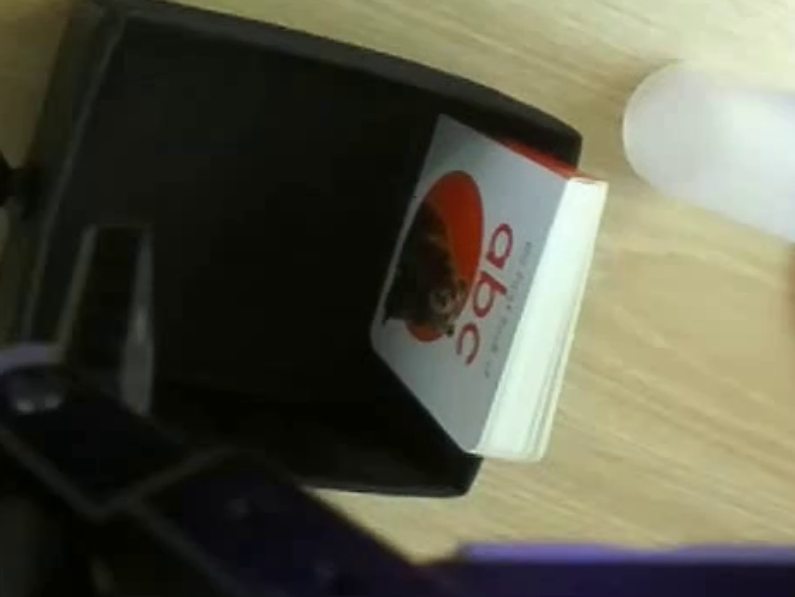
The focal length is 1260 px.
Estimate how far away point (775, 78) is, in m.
0.51
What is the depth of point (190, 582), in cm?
8.7
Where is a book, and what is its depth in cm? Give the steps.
Location: (475, 322)
Endpoints: (447, 433), (521, 148)
Span in pixels = √((521 − 447)² + (433 − 148)²) = 294 px
Real span ≈ 9.4 cm
Distance = focal length × real span / span in pixels = 1260 × 9.4 / 294 = 40.3 cm
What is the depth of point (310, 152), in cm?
46.4
